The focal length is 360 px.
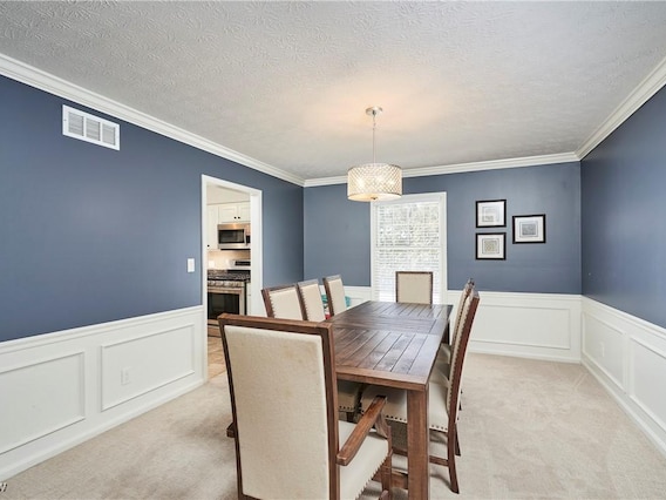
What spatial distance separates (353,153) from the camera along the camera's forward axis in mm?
4184

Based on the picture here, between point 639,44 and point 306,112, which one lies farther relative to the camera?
point 306,112

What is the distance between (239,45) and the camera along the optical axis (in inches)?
76.6

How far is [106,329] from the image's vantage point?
2607 millimetres

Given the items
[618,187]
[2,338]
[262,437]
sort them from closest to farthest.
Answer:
[262,437], [2,338], [618,187]

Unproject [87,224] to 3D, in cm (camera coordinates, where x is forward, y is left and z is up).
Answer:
(250, 178, 18)

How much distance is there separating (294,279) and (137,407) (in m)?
2.94

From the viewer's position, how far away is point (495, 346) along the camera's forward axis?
4699 millimetres

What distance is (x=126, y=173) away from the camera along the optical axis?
281 cm

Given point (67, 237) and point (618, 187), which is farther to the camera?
point (618, 187)

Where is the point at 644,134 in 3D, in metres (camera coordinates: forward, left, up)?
(2.74, -2.28, 0.85)

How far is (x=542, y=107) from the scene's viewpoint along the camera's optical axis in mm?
2933

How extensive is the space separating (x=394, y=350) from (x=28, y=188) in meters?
2.48

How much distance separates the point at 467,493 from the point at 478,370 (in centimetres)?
224

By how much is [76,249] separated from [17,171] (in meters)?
0.59

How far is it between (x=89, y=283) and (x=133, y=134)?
126 centimetres

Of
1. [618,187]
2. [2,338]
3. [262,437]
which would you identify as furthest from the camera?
[618,187]

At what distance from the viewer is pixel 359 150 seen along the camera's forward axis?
4097mm

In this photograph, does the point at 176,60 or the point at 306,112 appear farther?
the point at 306,112

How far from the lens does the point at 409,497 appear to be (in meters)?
1.70

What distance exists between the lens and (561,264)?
4470mm

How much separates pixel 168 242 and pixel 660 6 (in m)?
3.56

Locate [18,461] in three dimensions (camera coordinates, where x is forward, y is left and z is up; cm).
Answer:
(206, 190, -128)
